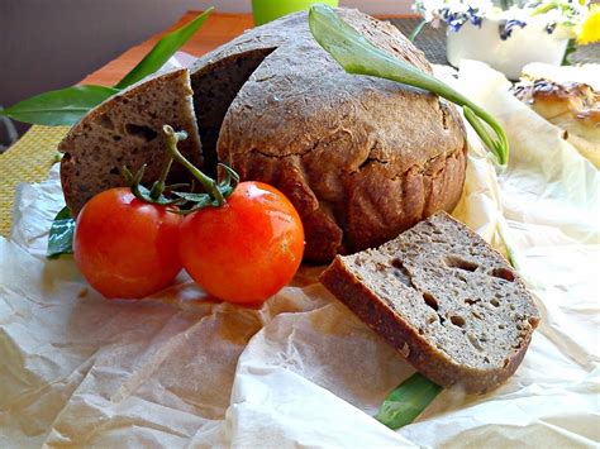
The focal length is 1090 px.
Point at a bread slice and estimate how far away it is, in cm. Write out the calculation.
Location: (442, 301)
Edge pixels: (338, 256), (525, 349)
Size in the image = √((525 − 338)² + (349 − 256)²) = 209 px
True size ≈ 10.8 cm
Depth = focal length × true size / size in the image = 1090 × 10.8 / 209 = 56.3 cm
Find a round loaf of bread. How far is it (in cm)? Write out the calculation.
Location: (331, 133)
Edge pixels: (199, 60), (455, 201)
Size in the image = √((455 − 199)² + (201 − 60)²) = 292 px
True size ≈ 16.3 cm
Depth = focal length × true size / size in the image = 1090 × 16.3 / 292 = 60.8 cm
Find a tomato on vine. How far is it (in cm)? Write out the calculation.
Location: (198, 242)
Edge pixels: (76, 234), (301, 237)
Size in the image = √((301 − 76)² + (237 − 234)²) = 225 px
True size ≈ 11.7 cm
Depth = focal length × true size / size in the image = 1090 × 11.7 / 225 = 56.7 cm
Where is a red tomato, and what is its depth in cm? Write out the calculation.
Location: (243, 244)
Edge pixels: (189, 272), (298, 215)
Size in the image = √((298 − 189)² + (272 − 215)²) = 123 px
True size ≈ 6.3 cm
Depth = focal length × true size / size in the image = 1090 × 6.3 / 123 = 55.8 cm
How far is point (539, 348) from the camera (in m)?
0.562
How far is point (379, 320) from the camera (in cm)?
55.2
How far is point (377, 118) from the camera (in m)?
0.598
